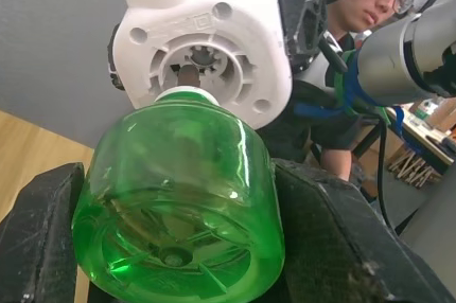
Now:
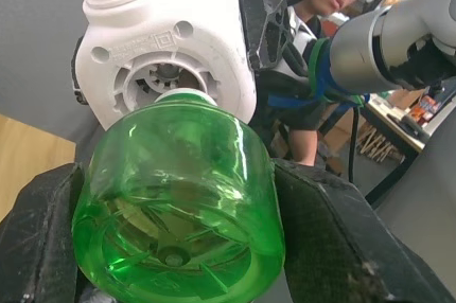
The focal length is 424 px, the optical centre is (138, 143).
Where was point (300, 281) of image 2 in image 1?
on the gripper
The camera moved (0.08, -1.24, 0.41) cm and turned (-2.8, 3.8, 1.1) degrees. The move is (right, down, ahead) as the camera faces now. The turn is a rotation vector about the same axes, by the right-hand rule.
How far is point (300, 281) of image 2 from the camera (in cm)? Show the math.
Match in image 1: it moves with the camera, so can't triangulate
Depth by eye ≈ 8.0 cm
